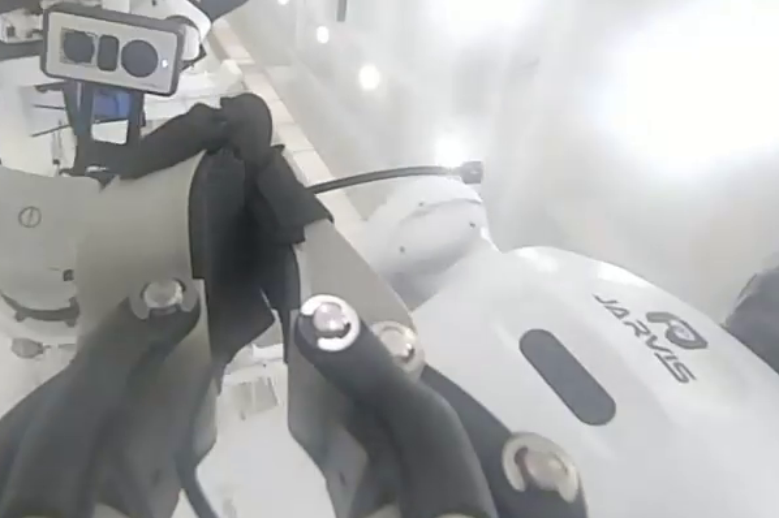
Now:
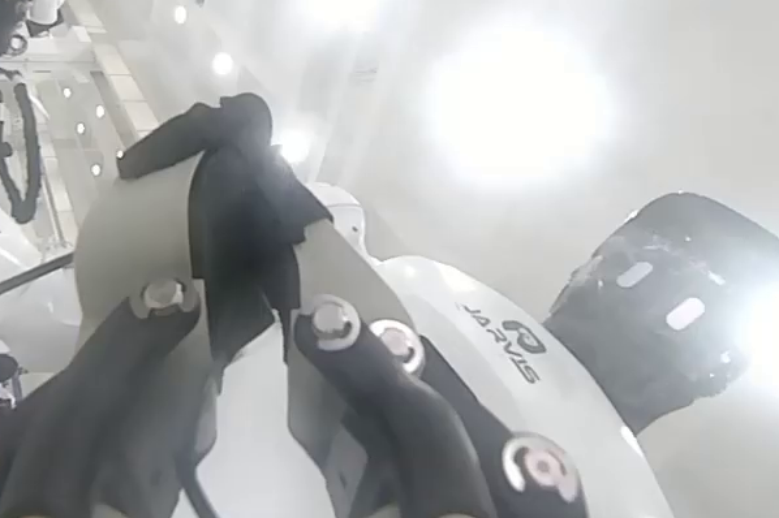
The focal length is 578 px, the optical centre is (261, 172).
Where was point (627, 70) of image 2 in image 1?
out of view
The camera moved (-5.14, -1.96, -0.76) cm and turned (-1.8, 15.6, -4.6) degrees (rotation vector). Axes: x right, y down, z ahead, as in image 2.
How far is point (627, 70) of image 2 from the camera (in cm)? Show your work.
Match in image 1: out of view, so can't triangulate
Estimated depth ~ 288.1 cm
